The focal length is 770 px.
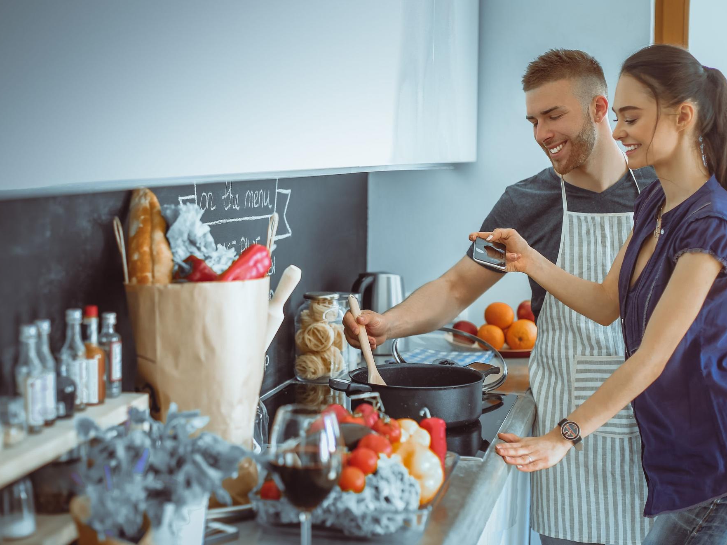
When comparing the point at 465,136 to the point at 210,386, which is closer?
the point at 210,386

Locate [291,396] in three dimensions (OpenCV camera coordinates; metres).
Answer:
(-0.16, 0.27, 1.71)

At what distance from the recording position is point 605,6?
248cm

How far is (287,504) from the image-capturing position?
3.11ft

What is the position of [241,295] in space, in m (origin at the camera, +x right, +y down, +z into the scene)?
(-0.16, 0.03, 1.02)

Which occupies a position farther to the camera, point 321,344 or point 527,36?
point 527,36

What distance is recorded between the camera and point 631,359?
4.07 feet

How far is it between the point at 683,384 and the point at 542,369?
0.52 m

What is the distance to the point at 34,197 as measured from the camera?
0.96 metres

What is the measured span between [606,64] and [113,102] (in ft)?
6.95

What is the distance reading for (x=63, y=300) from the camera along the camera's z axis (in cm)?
105

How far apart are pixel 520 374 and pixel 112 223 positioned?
1.30 metres

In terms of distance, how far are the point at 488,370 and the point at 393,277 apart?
59 centimetres

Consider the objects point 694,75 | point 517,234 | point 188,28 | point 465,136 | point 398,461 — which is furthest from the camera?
point 465,136

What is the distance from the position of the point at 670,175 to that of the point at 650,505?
60 cm

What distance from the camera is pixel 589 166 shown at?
6.02 feet

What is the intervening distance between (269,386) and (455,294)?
53 centimetres

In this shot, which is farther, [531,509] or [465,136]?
[465,136]

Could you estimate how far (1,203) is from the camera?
92 cm

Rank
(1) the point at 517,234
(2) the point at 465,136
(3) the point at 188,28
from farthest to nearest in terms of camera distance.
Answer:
(2) the point at 465,136
(1) the point at 517,234
(3) the point at 188,28

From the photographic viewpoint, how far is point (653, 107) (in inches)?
52.8

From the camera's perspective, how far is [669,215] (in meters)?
1.37

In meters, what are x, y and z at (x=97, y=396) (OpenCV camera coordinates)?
(-0.32, 0.15, 0.93)
